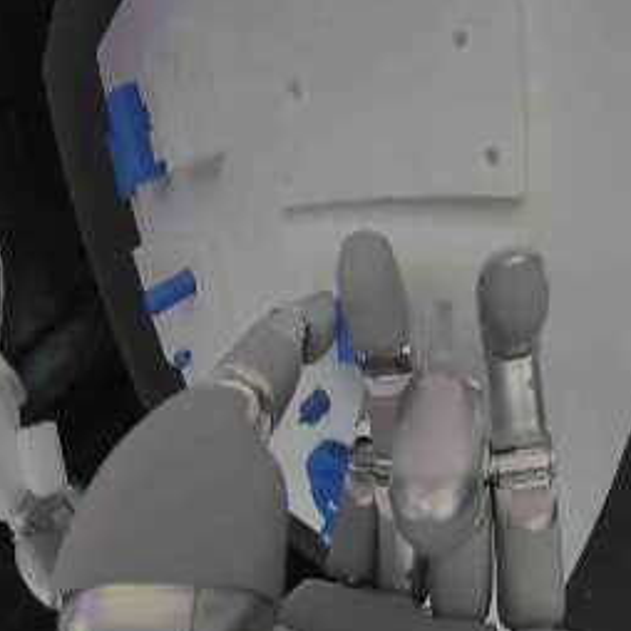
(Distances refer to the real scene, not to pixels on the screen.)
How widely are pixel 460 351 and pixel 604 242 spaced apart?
6.3cm

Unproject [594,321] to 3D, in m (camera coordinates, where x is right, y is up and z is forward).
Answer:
(0.095, 0.002, 0.093)

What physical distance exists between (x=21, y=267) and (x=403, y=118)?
0.80 metres

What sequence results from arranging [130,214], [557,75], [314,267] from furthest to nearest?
1. [130,214]
2. [314,267]
3. [557,75]

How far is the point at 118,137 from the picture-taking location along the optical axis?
0.692 ft

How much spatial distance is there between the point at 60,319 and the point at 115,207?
47.1 centimetres

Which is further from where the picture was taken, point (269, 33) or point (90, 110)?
point (90, 110)

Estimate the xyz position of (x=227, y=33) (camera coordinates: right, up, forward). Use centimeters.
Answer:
(-4.4, 11.8, 15.3)

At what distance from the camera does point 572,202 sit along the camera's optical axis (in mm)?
90

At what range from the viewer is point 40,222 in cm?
57.6

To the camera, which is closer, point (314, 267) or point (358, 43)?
point (358, 43)

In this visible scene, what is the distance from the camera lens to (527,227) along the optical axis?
102 millimetres

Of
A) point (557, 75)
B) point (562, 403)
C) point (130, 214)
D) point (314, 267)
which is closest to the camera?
point (557, 75)

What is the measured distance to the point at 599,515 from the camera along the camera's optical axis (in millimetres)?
106

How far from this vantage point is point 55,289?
0.62 meters

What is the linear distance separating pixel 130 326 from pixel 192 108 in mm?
379

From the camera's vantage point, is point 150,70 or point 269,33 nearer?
point 269,33

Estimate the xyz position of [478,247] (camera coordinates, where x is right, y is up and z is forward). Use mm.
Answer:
(58, 21, 114)

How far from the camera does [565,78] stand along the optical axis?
0.08m

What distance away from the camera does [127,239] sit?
35.7 cm

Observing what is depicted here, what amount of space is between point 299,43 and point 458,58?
6.7 cm

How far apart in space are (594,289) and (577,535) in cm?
9.4

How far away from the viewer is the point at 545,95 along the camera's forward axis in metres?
0.09
